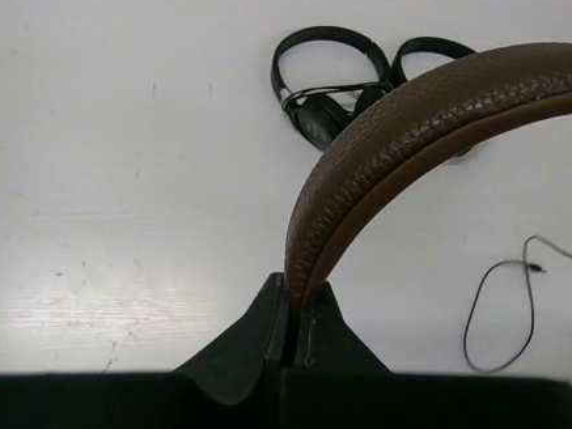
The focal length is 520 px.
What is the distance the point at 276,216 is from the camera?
0.589 meters

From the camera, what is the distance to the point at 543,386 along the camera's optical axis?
0.033m

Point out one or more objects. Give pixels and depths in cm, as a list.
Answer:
- headband [466, 94]: 9.7 cm

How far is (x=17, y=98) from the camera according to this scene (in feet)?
1.892

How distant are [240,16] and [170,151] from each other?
0.199 meters

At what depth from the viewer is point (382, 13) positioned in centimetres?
68.9

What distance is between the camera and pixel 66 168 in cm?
56.5

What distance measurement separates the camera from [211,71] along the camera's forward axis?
0.624 metres

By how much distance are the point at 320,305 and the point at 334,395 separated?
0.083 meters

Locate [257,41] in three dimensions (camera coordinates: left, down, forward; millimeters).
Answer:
(35, -214, 645)

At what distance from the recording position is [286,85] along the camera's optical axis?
63.4 centimetres

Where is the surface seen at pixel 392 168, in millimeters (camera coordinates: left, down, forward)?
(-21, -9, 101)

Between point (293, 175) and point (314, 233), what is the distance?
49.8 centimetres

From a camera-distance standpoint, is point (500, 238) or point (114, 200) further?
point (500, 238)

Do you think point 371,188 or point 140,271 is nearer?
point 371,188

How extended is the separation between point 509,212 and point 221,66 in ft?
1.324

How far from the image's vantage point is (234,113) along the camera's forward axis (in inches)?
24.20

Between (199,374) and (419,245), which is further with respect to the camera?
(419,245)
